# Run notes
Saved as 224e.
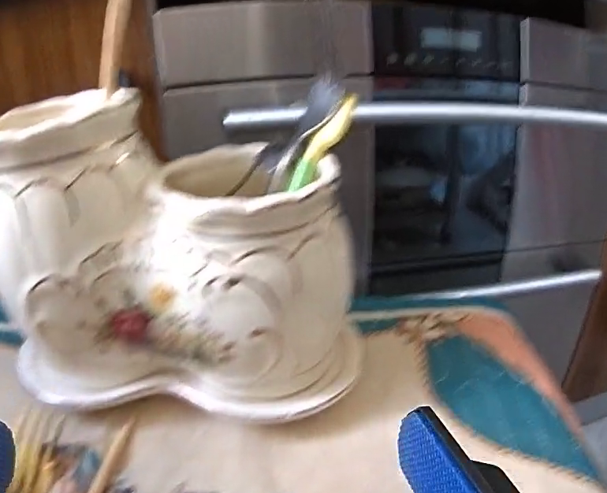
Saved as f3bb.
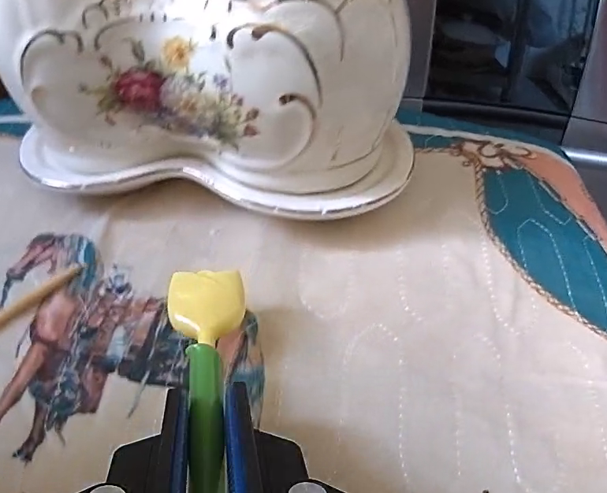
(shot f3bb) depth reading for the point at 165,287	176 mm
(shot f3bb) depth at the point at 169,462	81 mm
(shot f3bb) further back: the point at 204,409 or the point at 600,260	the point at 600,260
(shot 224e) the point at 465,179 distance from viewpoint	529 mm
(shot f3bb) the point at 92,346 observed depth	155 mm
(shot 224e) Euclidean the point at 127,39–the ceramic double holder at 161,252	298 mm
